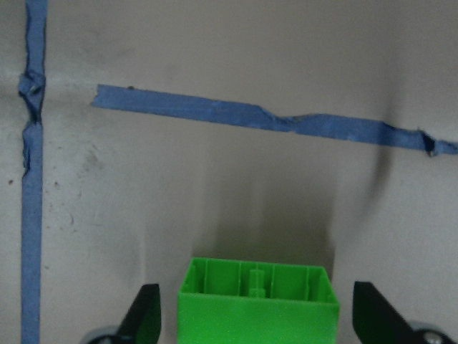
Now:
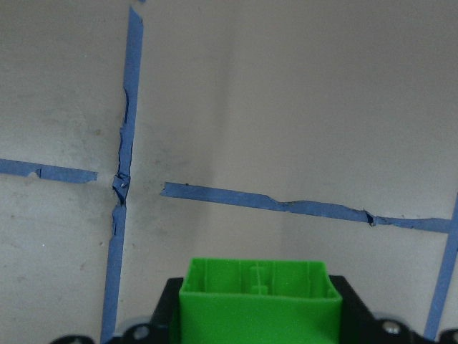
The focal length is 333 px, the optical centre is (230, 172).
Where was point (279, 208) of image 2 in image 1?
[278, 126]
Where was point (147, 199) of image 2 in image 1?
[73, 112]
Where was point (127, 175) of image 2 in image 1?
[40, 73]
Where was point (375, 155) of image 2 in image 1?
[441, 33]
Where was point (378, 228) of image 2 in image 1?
[442, 161]
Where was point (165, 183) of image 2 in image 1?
[98, 87]
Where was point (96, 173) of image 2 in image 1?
out of view
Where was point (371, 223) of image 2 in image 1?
[429, 151]
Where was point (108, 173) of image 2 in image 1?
[11, 70]
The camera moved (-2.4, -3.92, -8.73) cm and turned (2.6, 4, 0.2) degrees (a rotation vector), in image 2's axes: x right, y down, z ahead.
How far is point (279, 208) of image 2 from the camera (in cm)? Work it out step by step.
Same point in image 1: (278, 126)
Lens distortion: small
Corrected for the turn = (278, 126) rotated by (-2.6, -4, -0.2) degrees = (254, 141)
Disparity in y = 141 − 208 = -67 px
Pixels from centre = 141 − 172 = -31 px
Depth = (focal length × move down − pixels from centre × move ahead) ÷ disparity = (333 × (-3.92) − (-31) × (-8.73)) ÷ (-67) = (-1305.36 − 270.63) ÷ (-67) = -1575.99 ÷ (-67) = 23.5 cm
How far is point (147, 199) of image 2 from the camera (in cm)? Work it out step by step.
Same point in image 1: (73, 112)
Lens distortion: small
Corrected for the turn = (73, 112) rotated by (-2.6, -4, -0.2) degrees = (45, 126)
Disparity in x = 45 − 147 = -102 px
Pixels from centre = 45 − 230 = -185 px
Depth = (focal length × move right − pixels from centre × move ahead) ÷ disparity = (333 × (-2.4) − (-185) × (-8.73)) ÷ (-102) = (-799.2 − 1615.05) ÷ (-102) = -2414.25 ÷ (-102) = 23.7 cm
